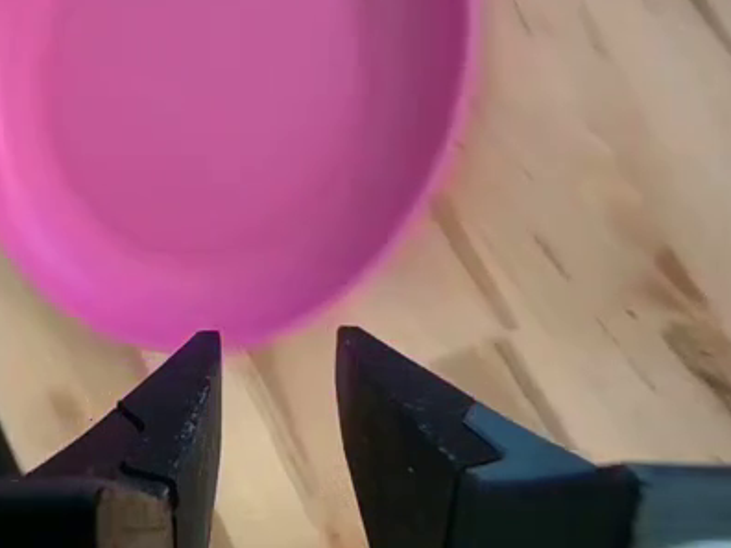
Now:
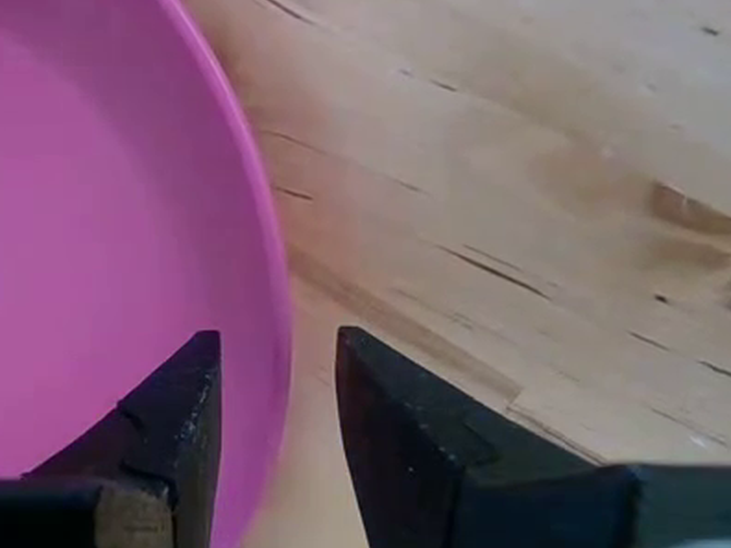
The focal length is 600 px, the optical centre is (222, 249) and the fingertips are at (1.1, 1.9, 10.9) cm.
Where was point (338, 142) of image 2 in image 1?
[500, 121]
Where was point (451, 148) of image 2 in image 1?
[568, 164]
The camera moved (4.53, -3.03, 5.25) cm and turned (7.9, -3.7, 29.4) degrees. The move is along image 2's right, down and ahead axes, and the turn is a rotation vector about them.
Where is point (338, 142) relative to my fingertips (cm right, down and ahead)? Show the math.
Same point in image 1: (500, 121)
Lens distortion: small
Without the rotation = (500, 121) rotated by (-7.9, 3.7, -29.4) degrees = (458, 72)
Shift in x = 458 - 338 = 120 px
Pixels from centre = 458 - 222 = 236 px
Depth = (focal length × move right - pixels from centre × move ahead) / shift = (600 × 4.53 - 236 × 5.25) / 120 = (2718 - 1239) / 120 = 1479 / 120 = 12.3 cm
Right of the camera = (x - centre x) × depth / focal length = (338 - 222) × 12.3 / 600 = 2.4 cm
Down from the camera = (y - centre y) × depth / focal length = (142 - 249) × 12.3 / 600 = -2.2 cm
Offset = (right, down, depth) - fingertips = (2.4, -2.2, 12.3) - (1.1, 1.9, 10.9) = (1.3, -4.1, 1.4) cm
Is that point where the fingertips would close? no
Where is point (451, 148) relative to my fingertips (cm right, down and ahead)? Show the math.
Same point in image 1: (568, 164)
Lens distortion: small
Without the rotation = (568, 164) rotated by (-7.9, 3.7, -29.4) degrees = (541, 73)
Shift in x = 541 - 451 = 90 px
Pixels from centre = 541 - 222 = 319 px
Depth = (focal length × move right - pixels from centre × move ahead) / shift = (600 × 4.53 - 319 × 5.25) / 90 = (2718 - 1674.75) / 90 = 1043.25 / 90 = 11.6 cm
Right of the camera = (x - centre x) × depth / focal length = (451 - 222) × 11.6 / 600 = 4.4 cm
Down from the camera = (y - centre y) × depth / focal length = (148 - 249) × 11.6 / 600 = -2.0 cm
Offset = (right, down, depth) - fingertips = (4.4, -2.0, 11.6) - (1.1, 1.9, 10.9) = (3.3, -3.9, 0.7) cm
Is that point where the fingertips would close? no
